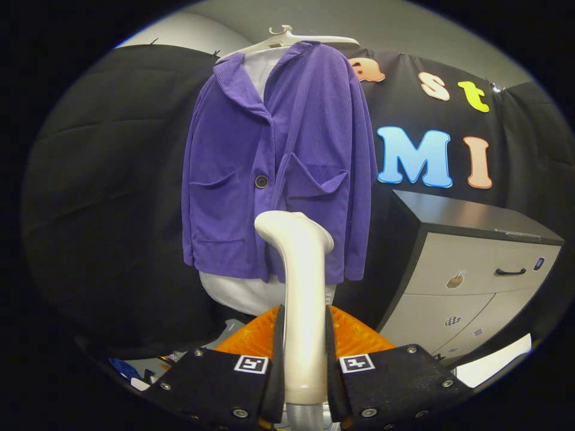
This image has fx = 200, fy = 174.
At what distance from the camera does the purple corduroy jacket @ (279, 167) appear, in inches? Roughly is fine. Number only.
12
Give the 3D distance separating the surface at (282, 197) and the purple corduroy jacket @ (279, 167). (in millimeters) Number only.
55
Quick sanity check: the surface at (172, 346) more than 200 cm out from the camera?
no
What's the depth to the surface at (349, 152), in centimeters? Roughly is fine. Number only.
30
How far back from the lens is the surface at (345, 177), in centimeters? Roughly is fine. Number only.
30
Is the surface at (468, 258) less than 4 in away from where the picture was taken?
no
